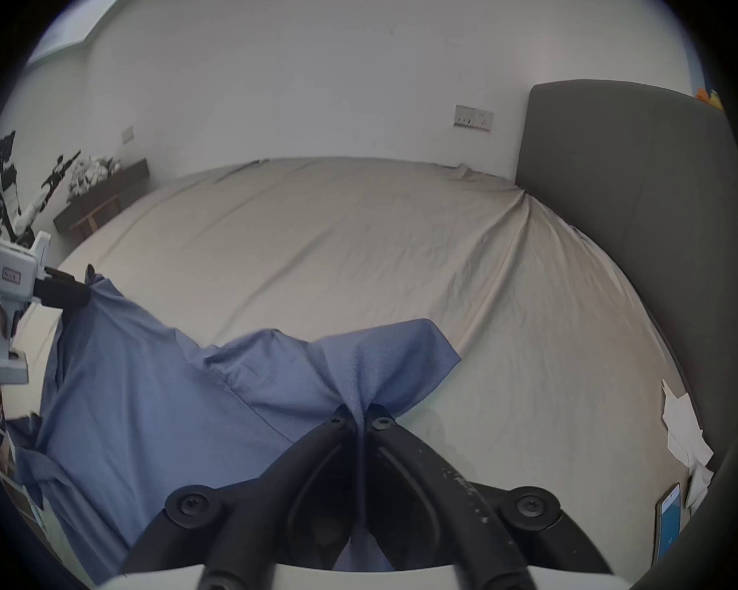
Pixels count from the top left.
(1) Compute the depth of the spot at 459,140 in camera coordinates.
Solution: Depth: 89.0 centimeters.
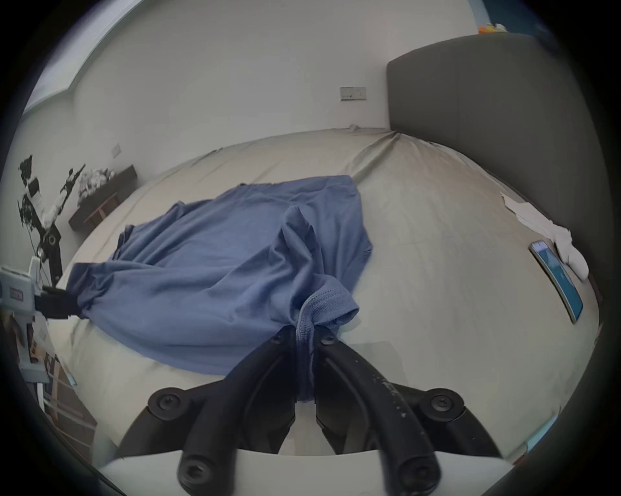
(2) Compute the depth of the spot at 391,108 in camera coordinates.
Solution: Depth: 89.1 centimeters.
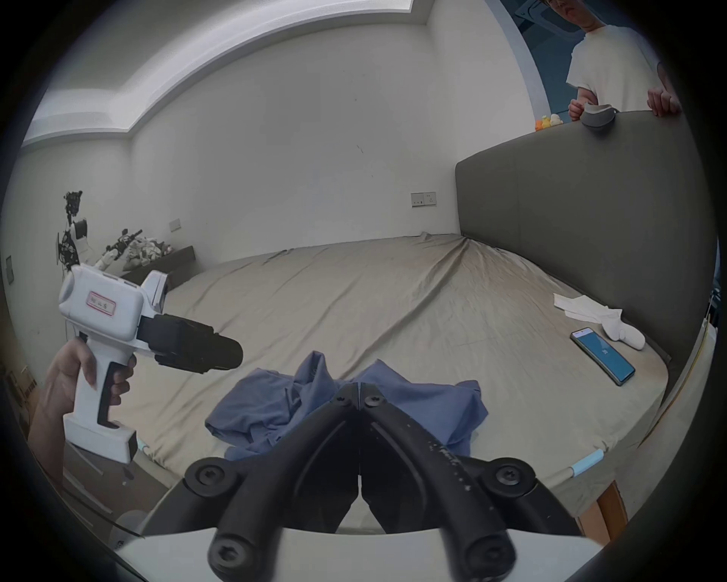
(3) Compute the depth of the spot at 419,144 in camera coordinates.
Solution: Depth: 120.9 centimeters.
